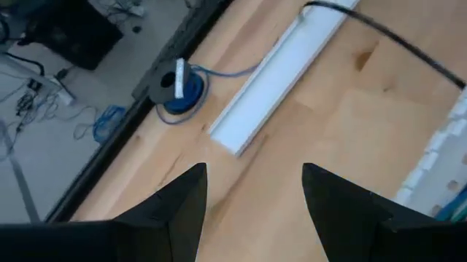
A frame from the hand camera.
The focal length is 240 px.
If the gripper moves 70 centimeters in the direction it points, is it still short of the thin black strip at pixel x=198, y=22, or not? Write 1 for yes and 0 for no.
Answer: 0
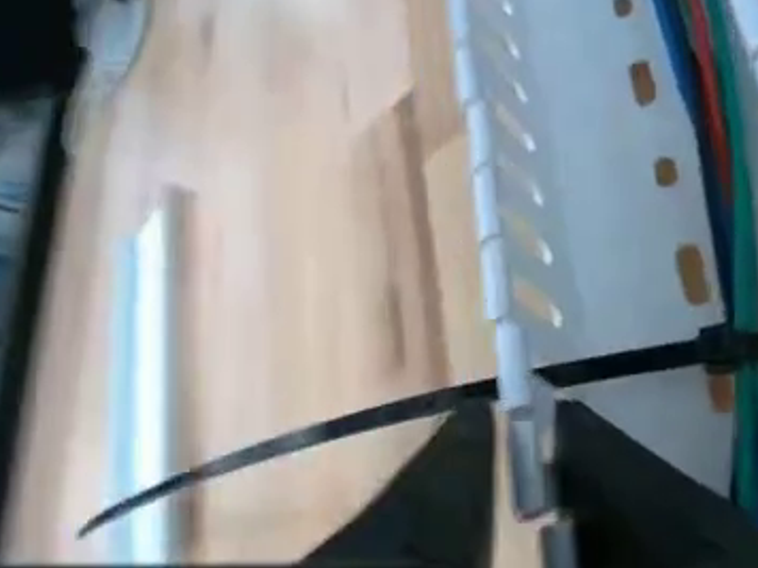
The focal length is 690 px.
If the gripper moves 3.8 centimeters in the direction it points, is it still short of the thin black strip at pixel x=678, y=354, or not? Write 1 for yes and 0 for no.
Answer: 0
